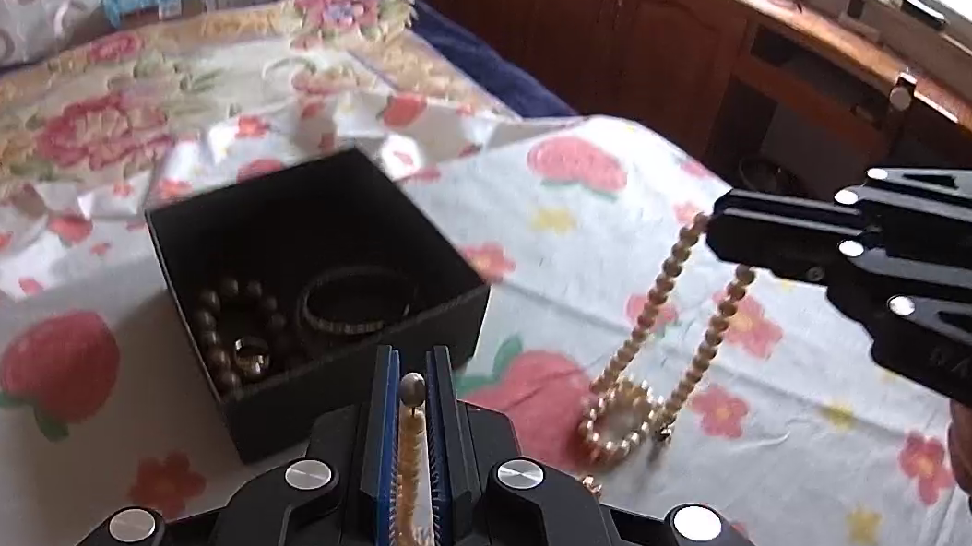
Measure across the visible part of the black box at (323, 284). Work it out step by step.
Physical span ≈ 13.5 cm
Opposite edges: (191, 342), (440, 233)
Span in pixels = sqrt((440 - 191)^2 + (342 - 233)^2) = 272 px
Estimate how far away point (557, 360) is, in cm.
28.5
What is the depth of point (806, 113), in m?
1.041
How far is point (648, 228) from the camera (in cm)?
37.2
